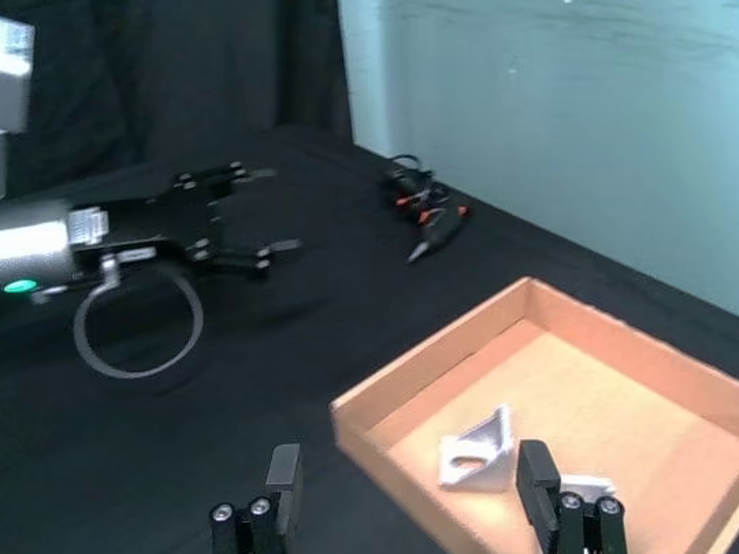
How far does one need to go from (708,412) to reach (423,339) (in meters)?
0.21

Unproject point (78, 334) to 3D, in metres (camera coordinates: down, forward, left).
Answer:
(0.038, 0.354, 0.192)

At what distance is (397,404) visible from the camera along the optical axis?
379mm

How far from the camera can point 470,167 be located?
3.373 ft

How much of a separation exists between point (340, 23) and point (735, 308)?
2.592 ft

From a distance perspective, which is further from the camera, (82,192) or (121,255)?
(82,192)

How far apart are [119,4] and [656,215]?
2.679 ft

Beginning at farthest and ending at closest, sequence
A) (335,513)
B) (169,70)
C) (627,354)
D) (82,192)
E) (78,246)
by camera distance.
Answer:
(169,70) > (82,192) > (627,354) > (78,246) > (335,513)

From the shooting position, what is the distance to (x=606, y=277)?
0.50 m

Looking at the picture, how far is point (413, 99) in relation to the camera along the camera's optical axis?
1.08 metres

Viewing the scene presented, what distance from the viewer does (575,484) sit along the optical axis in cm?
28.1

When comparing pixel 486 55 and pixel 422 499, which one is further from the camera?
pixel 486 55

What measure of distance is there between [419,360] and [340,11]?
80.9 cm

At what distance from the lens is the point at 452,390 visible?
1.291 feet

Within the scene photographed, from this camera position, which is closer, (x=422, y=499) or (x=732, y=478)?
(x=422, y=499)

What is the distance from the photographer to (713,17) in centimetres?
61.3

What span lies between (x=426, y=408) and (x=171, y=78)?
2.255ft

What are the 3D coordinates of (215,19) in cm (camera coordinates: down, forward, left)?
(-39.4, 81.5, 23.5)

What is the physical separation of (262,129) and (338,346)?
0.58 m

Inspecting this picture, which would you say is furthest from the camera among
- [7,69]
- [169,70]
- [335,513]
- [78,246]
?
[169,70]

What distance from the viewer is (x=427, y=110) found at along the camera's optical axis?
1060 mm

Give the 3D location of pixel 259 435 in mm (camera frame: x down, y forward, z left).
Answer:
(108, 367, 75)

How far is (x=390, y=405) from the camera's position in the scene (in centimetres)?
37.4
